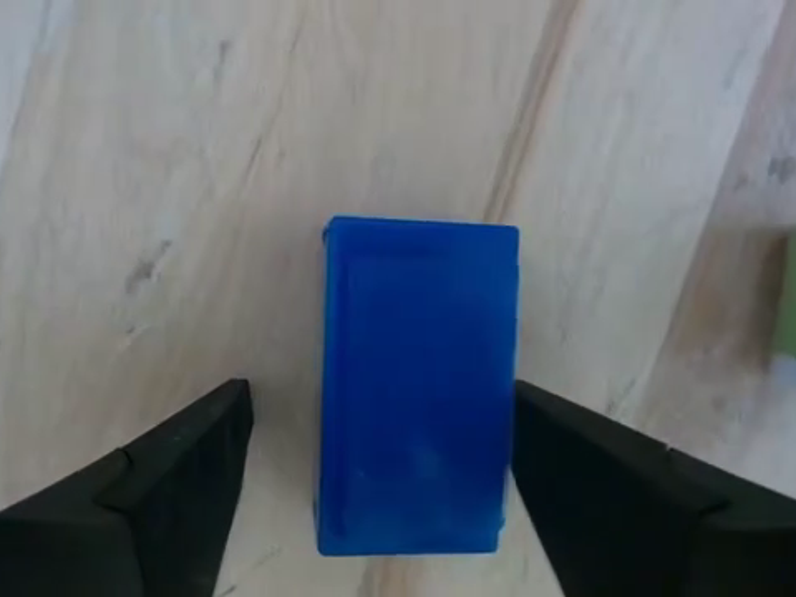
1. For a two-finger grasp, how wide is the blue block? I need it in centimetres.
3.3 centimeters
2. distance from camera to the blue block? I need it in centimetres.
9.1 centimeters
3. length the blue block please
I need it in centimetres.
5.8 centimeters
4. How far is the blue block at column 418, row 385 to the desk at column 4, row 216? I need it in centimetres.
8.4 centimeters
